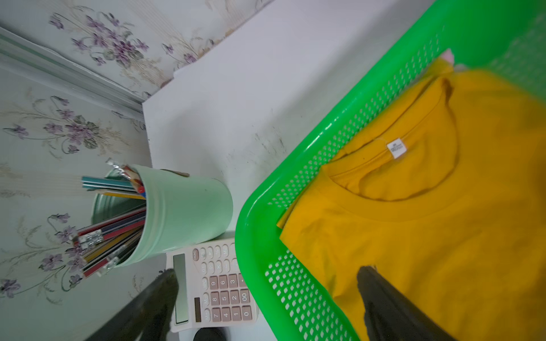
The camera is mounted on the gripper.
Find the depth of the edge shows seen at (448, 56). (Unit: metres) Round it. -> 0.20
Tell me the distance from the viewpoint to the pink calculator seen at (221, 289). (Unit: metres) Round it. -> 0.30
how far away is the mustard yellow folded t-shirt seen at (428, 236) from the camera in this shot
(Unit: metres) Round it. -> 0.19
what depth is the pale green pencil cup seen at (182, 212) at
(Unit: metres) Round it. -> 0.24
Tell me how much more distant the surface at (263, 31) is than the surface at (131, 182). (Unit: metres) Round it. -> 0.17
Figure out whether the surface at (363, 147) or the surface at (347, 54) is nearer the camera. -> surface at (363, 147)
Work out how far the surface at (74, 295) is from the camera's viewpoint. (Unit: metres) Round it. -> 0.29
